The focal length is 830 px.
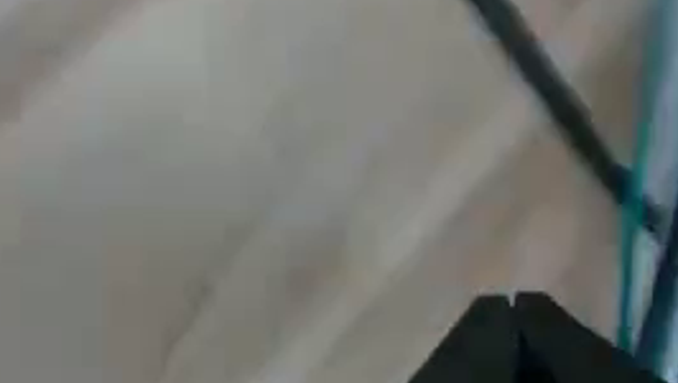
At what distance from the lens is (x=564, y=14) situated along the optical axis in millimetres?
137

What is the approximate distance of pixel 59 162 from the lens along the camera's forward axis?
95 millimetres

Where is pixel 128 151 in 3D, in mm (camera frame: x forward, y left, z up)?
(99, 24, 5)

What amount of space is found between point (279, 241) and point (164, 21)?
32 mm

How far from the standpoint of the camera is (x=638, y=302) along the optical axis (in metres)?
0.163

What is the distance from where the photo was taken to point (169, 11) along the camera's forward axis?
9.9 cm

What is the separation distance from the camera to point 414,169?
0.124 m

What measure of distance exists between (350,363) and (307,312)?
0.012m

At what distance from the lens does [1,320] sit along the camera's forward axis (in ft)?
0.309

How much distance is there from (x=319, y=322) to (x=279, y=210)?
1.8 centimetres

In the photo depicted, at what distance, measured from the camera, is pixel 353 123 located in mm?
116

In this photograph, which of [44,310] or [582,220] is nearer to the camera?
[44,310]

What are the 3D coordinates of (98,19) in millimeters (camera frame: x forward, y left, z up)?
(94, 26, 19)

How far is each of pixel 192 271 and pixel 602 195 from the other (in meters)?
0.082

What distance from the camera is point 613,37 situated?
0.145 m

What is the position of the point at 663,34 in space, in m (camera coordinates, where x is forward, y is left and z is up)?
(0.154, -0.063, 0.030)

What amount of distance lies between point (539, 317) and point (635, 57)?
0.248 feet

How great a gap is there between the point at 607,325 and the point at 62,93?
4.41 inches

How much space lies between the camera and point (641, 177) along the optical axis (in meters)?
0.157
